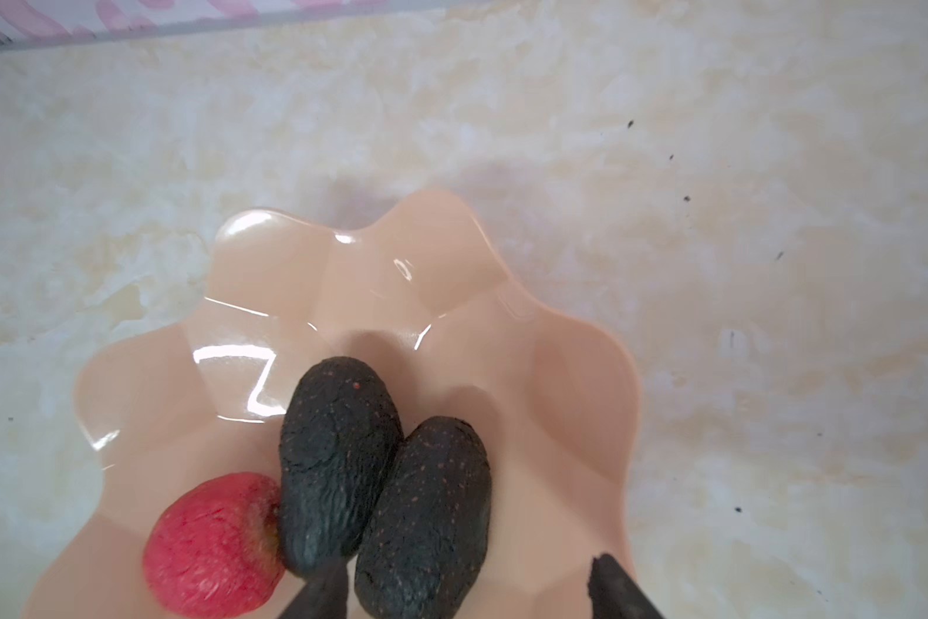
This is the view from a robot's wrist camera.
Q: With x set to the avocado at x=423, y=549's center column, would img[:, :x] contain the red fruit at x=212, y=556's center?
A: yes
Q: Would shifting the gripper to the left, as the camera sees it, shrink its sideways misalignment with the red fruit at x=212, y=556?
A: yes
